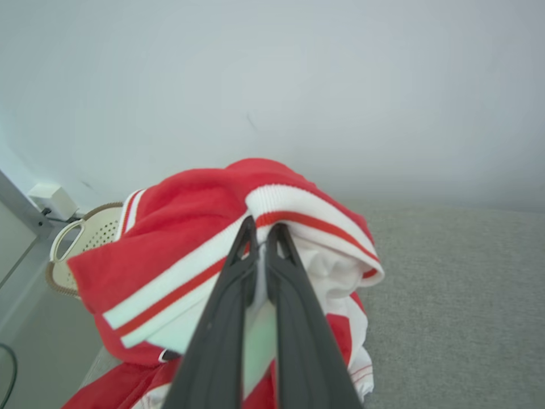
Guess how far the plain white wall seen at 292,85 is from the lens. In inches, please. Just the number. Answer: 13.0
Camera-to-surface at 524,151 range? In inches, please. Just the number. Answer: 13.7
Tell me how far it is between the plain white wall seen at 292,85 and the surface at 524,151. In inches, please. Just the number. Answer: 12.0
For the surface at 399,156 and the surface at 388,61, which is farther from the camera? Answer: surface at 399,156
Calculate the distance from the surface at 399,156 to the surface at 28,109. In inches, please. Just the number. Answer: 21.6
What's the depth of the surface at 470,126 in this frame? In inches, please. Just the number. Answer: 13.3
